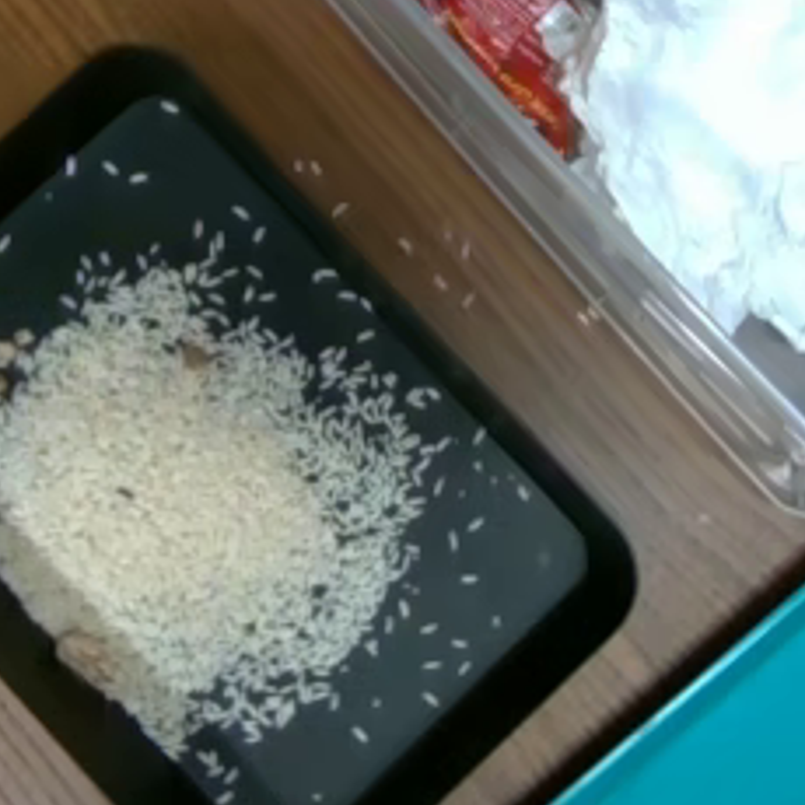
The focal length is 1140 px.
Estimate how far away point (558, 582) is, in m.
0.43
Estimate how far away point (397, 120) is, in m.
0.44
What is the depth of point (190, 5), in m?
0.45
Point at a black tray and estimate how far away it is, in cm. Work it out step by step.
Position in the image: (516, 596)
Edges: (0, 670), (397, 300)
Size in pixels = sqrt((397 - 0)^2 + (670 - 300)^2) = 543 px
Actual size: about 20.0 cm
Distance = focal length * actual size / size in pixels = 1140 * 20.0 / 543 = 42.0 cm
